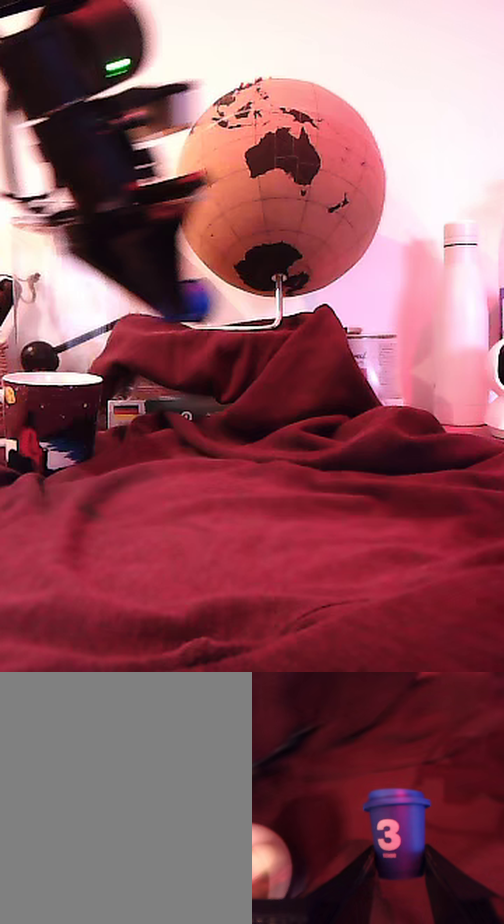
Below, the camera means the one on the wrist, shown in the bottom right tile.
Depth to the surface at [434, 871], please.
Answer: 3.8 in
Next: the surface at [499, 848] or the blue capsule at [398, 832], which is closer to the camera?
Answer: The blue capsule at [398, 832]
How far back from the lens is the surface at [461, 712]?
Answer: 10.3 in
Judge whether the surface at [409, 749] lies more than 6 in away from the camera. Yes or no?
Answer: Yes
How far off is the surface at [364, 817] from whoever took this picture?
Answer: 10.6 in
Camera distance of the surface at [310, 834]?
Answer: 10.4 in
